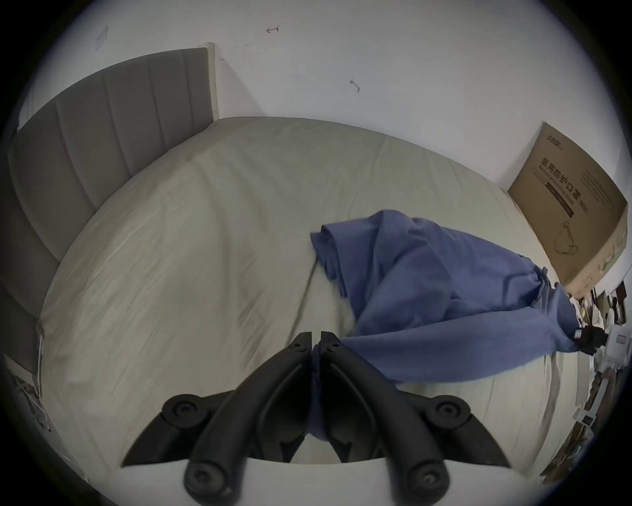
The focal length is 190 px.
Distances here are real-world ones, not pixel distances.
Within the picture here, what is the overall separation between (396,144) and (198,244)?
651 millimetres

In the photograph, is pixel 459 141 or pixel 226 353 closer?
pixel 226 353

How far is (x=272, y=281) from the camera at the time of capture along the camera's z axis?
0.616ft

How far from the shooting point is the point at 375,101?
1.737 feet

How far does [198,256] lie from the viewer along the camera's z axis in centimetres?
19.4

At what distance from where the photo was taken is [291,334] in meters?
0.16

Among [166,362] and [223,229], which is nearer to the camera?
[166,362]

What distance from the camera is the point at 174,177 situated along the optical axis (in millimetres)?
297

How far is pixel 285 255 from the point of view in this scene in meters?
0.21

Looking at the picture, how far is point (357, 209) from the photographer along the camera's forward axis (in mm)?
274

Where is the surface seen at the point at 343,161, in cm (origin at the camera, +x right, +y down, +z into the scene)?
(5.9, -20.2, 37.5)

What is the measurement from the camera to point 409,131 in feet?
1.93

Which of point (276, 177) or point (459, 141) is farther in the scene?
point (459, 141)

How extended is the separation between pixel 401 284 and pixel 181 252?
0.810ft

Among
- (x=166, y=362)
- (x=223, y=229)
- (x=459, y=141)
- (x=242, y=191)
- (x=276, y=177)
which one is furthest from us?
(x=459, y=141)

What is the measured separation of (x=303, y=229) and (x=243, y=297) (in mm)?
112

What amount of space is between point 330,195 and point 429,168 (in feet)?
1.25

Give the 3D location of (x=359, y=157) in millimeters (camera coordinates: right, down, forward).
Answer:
(103, -227, 399)

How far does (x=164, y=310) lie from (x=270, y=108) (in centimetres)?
80.8

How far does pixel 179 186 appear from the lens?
0.28 meters

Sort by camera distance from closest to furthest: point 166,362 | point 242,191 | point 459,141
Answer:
point 166,362
point 242,191
point 459,141

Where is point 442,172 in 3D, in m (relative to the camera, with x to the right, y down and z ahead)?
(0.383, -0.247, 0.452)

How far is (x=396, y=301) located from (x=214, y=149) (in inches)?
19.85
